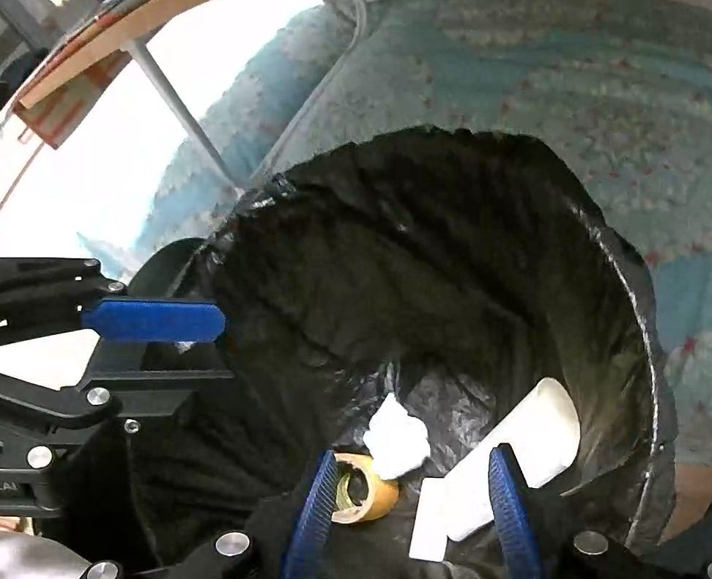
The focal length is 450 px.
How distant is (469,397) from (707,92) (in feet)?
1.215

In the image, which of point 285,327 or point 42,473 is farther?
point 285,327

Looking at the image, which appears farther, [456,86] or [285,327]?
[456,86]

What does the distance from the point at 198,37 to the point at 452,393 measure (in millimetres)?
885

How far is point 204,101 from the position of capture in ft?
2.246

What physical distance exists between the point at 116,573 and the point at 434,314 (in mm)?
226

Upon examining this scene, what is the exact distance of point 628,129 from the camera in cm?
31.9

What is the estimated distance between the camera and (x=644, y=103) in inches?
12.76

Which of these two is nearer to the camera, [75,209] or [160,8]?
[160,8]

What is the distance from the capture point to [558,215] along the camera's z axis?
0.489ft

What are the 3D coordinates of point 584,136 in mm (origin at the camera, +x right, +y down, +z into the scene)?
(187, -137, 333)

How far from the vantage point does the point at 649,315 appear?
116 millimetres

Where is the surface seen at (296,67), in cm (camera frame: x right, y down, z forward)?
(-9.8, -33.3, 61.5)

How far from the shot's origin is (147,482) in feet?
0.617

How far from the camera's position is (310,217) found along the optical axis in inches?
8.67

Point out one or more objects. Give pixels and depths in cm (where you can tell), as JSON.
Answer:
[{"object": "brown tape roll", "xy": [363, 497], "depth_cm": 27.2}, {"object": "crumpled white tissue", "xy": [397, 435], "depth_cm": 28.3}, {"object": "black bag", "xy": [442, 225], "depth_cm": 20.1}, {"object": "blue patterned quilt", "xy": [641, 92], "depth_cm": 33.0}, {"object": "white paper cup", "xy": [524, 451]}, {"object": "flat white card", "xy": [431, 527], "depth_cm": 25.1}]

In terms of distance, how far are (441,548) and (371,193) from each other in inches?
8.16

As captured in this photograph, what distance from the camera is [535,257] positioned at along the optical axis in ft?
0.579
